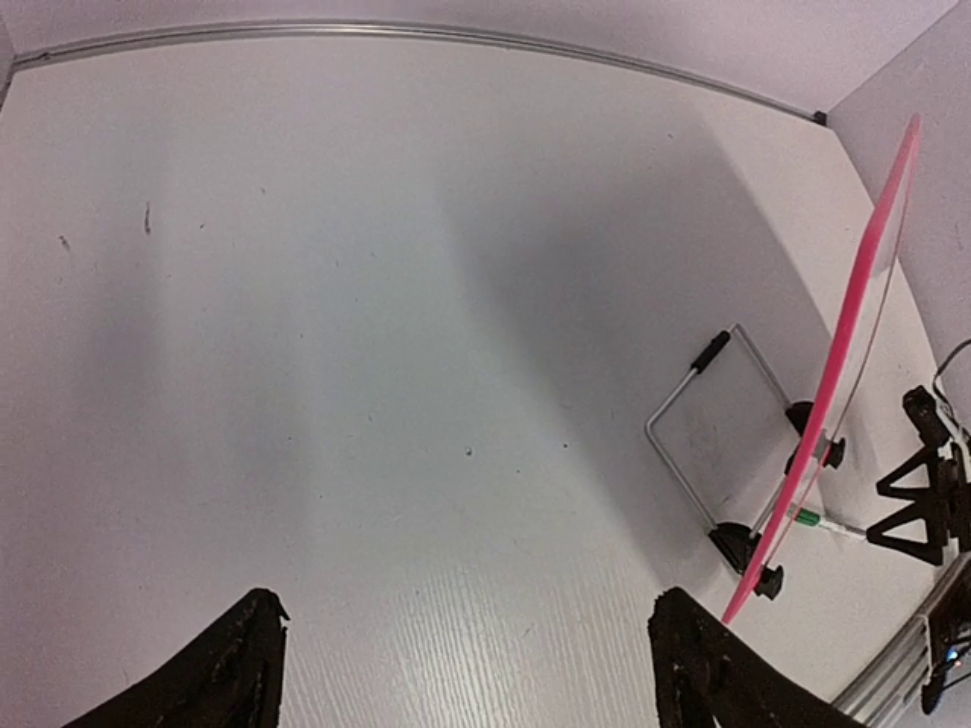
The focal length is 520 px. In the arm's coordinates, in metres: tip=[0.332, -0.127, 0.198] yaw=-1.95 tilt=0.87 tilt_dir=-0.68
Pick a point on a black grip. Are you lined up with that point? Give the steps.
Black grip: pixel (716, 345)
Spot straight below the gripper: (355, 569)
Gap right in the picture ≈ 0.280 m
Gap up in the picture ≈ 0.168 m
Picture right, in the arm's axes = (cos(yaw), sin(yaw)) = (cos(-1.95), sin(-1.95)) = (-0.370, -0.929)
Picture up, in the arm's axes = (-sin(yaw), cos(yaw)) = (0.929, -0.370)
Move = gap right × picture right + gap up × picture up = 0.280 × (-0.370, -0.929) + 0.168 × (0.929, -0.370) = (0.052, -0.322) m
New position = tip + move = (0.332, -0.127) + (0.052, -0.322) = (0.384, -0.449) m
Length of the move = √(0.052² + (-0.322)²) = 0.326 m
Lined up (within 0.02 m)? 0.326 ≥ 0.02, so no
